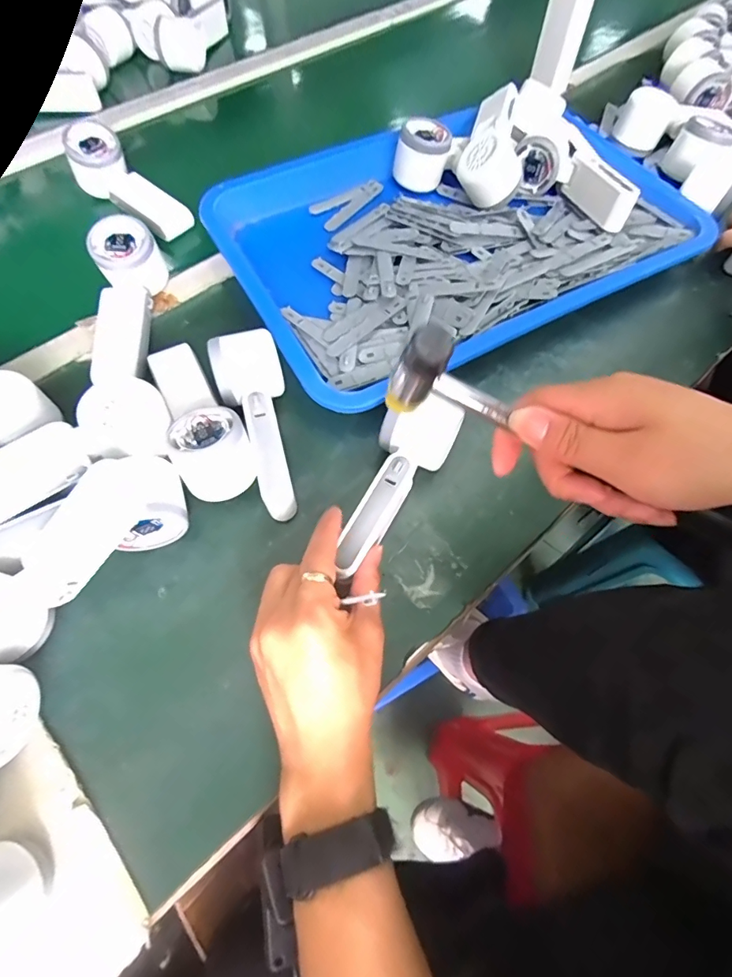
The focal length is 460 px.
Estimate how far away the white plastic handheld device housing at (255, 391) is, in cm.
37.5
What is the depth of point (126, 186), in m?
0.507
